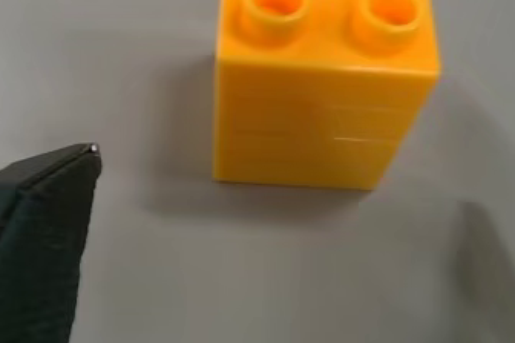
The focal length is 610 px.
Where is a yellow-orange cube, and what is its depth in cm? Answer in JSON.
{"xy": [327, 40], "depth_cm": 8.7}
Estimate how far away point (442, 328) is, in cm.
10.1
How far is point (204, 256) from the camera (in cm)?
10.4
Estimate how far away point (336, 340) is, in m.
0.098
